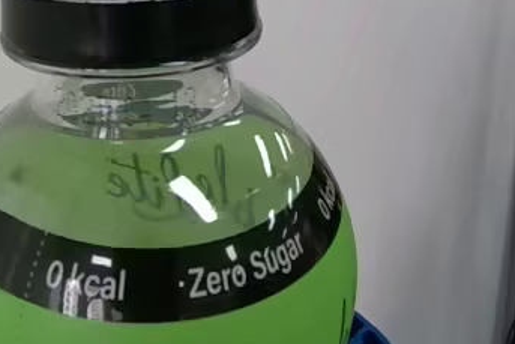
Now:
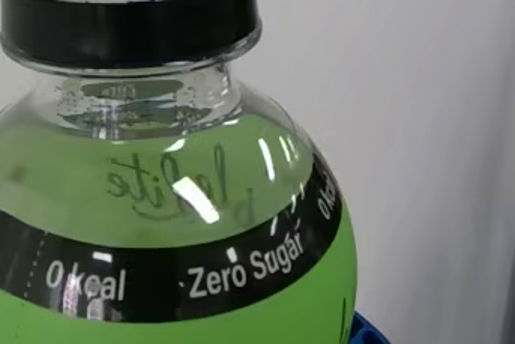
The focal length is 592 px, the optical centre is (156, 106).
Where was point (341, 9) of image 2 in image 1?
[317, 27]
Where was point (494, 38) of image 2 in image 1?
[468, 36]
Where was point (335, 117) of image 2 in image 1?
[316, 124]
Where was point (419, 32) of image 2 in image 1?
[393, 39]
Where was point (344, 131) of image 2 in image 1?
[326, 135]
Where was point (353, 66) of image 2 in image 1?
[331, 77]
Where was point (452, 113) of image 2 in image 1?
[429, 109]
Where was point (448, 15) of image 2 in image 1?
[420, 20]
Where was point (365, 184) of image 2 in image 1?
[348, 181]
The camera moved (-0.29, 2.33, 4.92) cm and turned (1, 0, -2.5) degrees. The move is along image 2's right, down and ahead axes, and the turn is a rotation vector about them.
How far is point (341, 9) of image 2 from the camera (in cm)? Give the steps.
In image 1: (317, 27)
Lens distortion: small
Corrected for the turn = (317, 27) rotated by (-1, 0, 2.5) degrees = (320, 45)
Shift in y = 45 - 9 = 36 px
Pixels from centre = 45 - 106 = -61 px
Depth = (focal length * move down - pixels from centre * move ahead) / shift = (592 * 2.33 - (-61) * 4.92) / 36 = (1379.36 - (-300.12)) / 36 = 1679.48 / 36 = 46.7 cm
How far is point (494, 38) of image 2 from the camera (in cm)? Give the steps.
In image 1: (468, 36)
Lens distortion: small
Corrected for the turn = (468, 36) rotated by (-1, 0, 2.5) degrees = (470, 60)
Shift in x = 470 - 494 = -24 px
Pixels from centre = 470 - 156 = 314 px
Depth = (focal length * move right - pixels from centre * move ahead) / shift = (592 * (-0.29) - 314 * 4.92) / (-24) = (-171.68 - 1544.88) / (-24) = -1716.56 / (-24) = 71.5 cm
